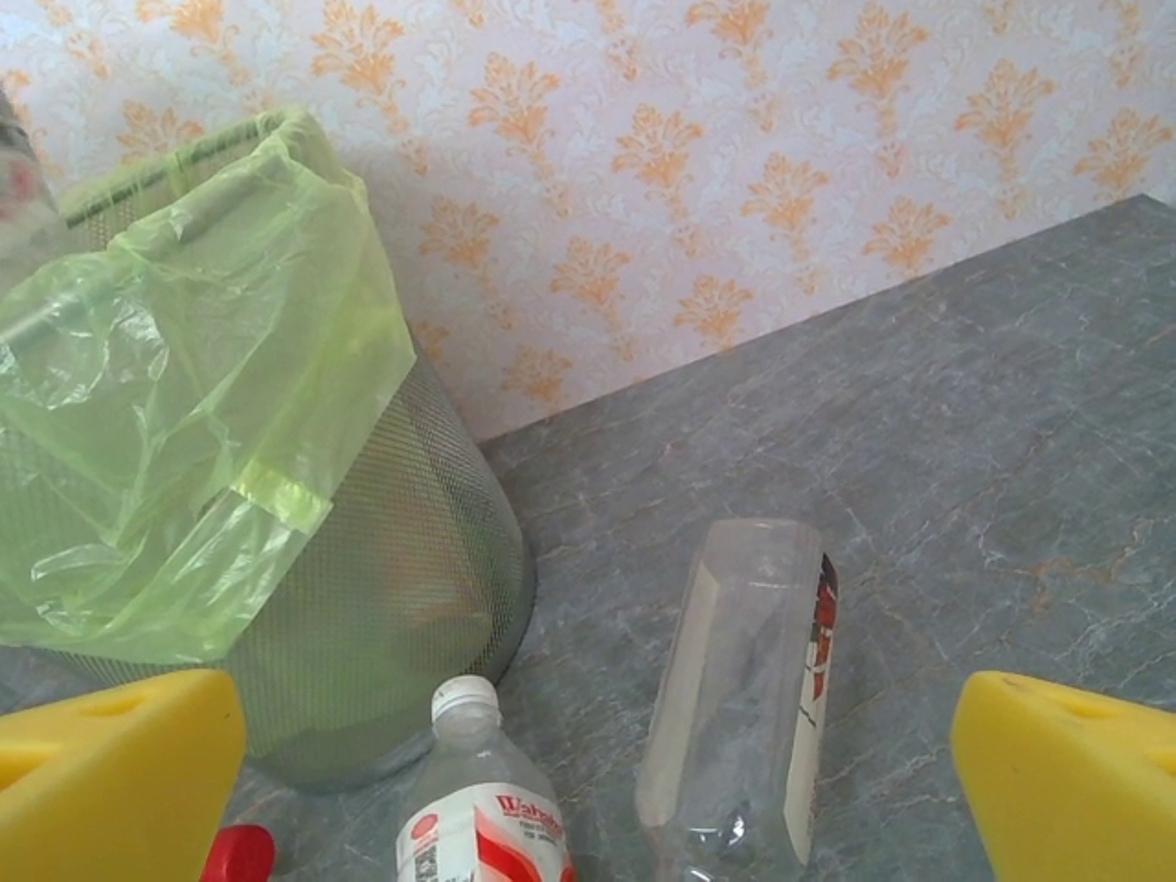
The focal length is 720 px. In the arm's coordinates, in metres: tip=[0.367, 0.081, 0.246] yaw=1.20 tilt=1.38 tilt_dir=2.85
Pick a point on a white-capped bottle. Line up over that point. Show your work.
White-capped bottle: pixel (482, 800)
Spot straight below the gripper: below the picture
Offset right in the picture ≈ -0.120 m
Offset up in the picture ≈ 0.081 m
Picture right, in the arm's axes = (cos(yaw), sin(yaw)) = (cos(1.20), sin(1.20)) = (0.362, 0.932)
Picture up, in the arm's axes = (-sin(yaw), cos(yaw)) = (-0.932, 0.362)
Move = offset right * picture right + offset up * picture up = -0.120 * (0.362, 0.932) + 0.081 * (-0.932, 0.362) = (-0.119, -0.083) m
Goal = tip + move = (0.367, 0.081) + (-0.119, -0.083) = (0.248, -0.002) m
Length of the move = sqrt((-0.119)^2 + (-0.083)^2) = 0.145 m
Lined up to begin with (within 0.02 m)? 0.145 >= 0.02, so no
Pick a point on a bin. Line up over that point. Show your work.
Bin: pixel (203, 405)
Spot straight below the gripper: below the picture
Offset right in the picture ≈ -0.134 m
Offset up in the picture ≈ 0.133 m
Picture right, in the arm's axes = (cos(yaw), sin(yaw)) = (cos(1.20), sin(1.20)) = (0.362, 0.932)
Picture up, in the arm's axes = (-sin(yaw), cos(yaw)) = (-0.932, 0.362)
Move = offset right * picture right + offset up * picture up = -0.134 * (0.362, 0.932) + 0.133 * (-0.932, 0.362) = (-0.172, -0.077) m
Goal = tip + move = (0.367, 0.081) + (-0.172, -0.077) = (0.195, 0.004) m
Length of the move = sqrt((-0.172)^2 + (-0.077)^2) = 0.188 m
Lined up to begin with (within 0.02 m)? 0.188 >= 0.02, so no
